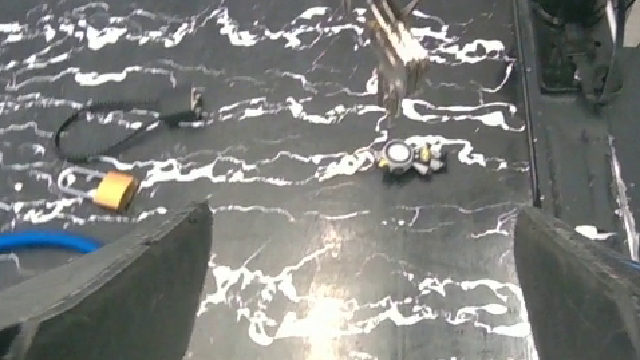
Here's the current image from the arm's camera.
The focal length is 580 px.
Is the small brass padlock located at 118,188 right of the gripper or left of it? left
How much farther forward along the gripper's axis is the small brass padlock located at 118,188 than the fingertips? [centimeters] approximately 20.2 centimeters
